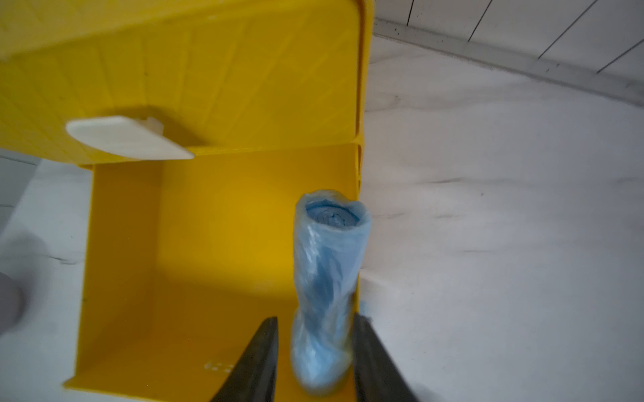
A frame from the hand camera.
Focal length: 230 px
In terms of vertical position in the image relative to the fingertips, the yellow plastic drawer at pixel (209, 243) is further up.
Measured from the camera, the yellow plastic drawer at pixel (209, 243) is 20.0 cm away.
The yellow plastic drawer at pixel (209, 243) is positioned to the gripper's left.
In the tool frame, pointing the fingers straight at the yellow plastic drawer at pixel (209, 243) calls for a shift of 9.5 cm left and 3.3 cm down.
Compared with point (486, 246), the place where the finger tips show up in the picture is lower.
